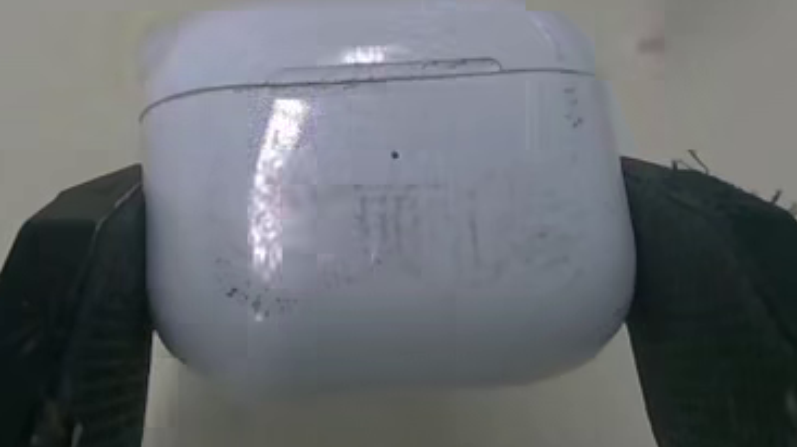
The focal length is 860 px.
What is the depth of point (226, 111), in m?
0.088
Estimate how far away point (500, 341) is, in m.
0.081
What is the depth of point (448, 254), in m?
0.080
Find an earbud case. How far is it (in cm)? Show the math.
Location: (387, 187)
Edge pixels: (147, 203), (622, 182)
Apparent size = √((622 − 147)² + (203 − 182)²) = 475 px
Real size ≈ 5.0 cm
Distance = focal length × real size ÷ apparent size = 860 × 5.0 ÷ 475 = 9.1 cm
